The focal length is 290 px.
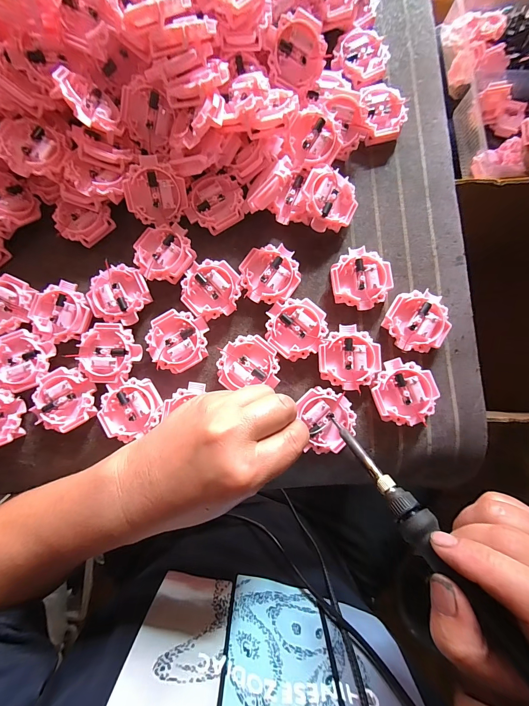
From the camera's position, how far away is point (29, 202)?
273mm

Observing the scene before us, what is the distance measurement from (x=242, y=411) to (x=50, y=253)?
254mm

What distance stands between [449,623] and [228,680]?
0.484 feet

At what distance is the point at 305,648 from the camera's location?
229mm

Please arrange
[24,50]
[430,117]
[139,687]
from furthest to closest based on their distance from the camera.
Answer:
[430,117] → [24,50] → [139,687]

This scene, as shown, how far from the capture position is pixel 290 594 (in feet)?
0.914

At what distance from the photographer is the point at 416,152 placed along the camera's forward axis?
283 millimetres

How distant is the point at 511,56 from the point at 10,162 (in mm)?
719

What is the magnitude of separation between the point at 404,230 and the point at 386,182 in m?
0.052

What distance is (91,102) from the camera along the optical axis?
9.34 inches

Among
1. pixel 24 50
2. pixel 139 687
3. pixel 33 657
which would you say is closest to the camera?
pixel 139 687

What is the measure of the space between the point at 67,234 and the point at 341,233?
0.840 feet

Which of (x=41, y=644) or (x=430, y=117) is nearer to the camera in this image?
(x=41, y=644)

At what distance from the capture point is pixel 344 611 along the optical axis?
0.262 metres

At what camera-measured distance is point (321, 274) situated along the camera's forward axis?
27.2 centimetres

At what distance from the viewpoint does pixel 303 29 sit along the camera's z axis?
0.251 m

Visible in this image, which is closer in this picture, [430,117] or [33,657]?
[33,657]

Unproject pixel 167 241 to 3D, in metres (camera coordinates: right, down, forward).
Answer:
(-0.087, -0.101, 0.262)

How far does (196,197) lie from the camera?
0.268 m

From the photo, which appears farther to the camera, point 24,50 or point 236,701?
point 24,50

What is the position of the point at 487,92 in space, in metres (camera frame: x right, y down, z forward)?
(0.344, -0.401, 0.447)

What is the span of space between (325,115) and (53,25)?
8.92 inches

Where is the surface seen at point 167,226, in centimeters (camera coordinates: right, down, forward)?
(-9.0, -11.7, 26.7)
